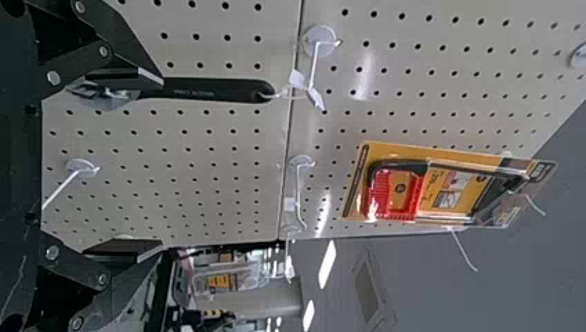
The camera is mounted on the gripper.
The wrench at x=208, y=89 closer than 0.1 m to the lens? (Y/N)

N

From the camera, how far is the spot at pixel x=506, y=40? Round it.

0.32 m

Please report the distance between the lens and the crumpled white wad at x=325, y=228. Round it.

This image doesn't seem to have a crumpled white wad in it.

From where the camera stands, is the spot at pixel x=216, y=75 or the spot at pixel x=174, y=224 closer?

The spot at pixel x=216, y=75

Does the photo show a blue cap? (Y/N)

N

